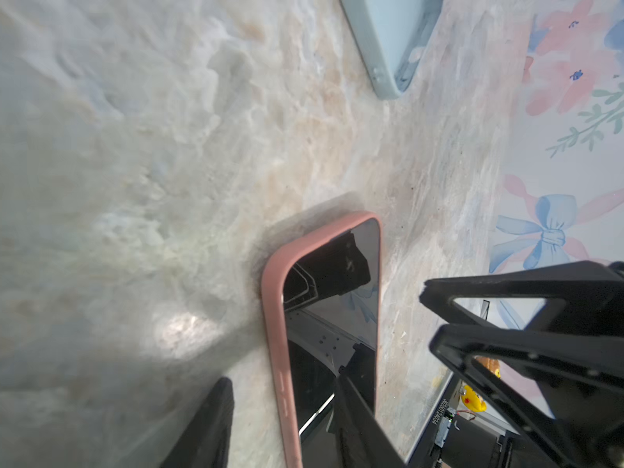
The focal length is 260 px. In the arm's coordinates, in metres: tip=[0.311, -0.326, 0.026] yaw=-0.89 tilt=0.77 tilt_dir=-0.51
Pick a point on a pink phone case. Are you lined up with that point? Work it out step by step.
Pink phone case: pixel (305, 244)
Spot straight below the gripper: (253, 368)
Gap right in the picture ≈ 0.018 m
Gap up in the picture ≈ 0.046 m
Picture right, in the arm's axes = (cos(yaw), sin(yaw)) = (cos(-0.89), sin(-0.89)) = (0.629, -0.777)
Picture up, in the arm's axes = (-sin(yaw), cos(yaw)) = (0.777, 0.629)
Move = gap right × picture right + gap up × picture up = 0.018 × (0.629, -0.777) + 0.046 × (0.777, 0.629) = (0.047, 0.015) m
New position = tip + move = (0.311, -0.326) + (0.047, 0.015) = (0.358, -0.311) m
Length of the move = √(0.047² + 0.015²) = 0.049 m
Lined up (within 0.02 m)? 0.049 ≥ 0.02, so no
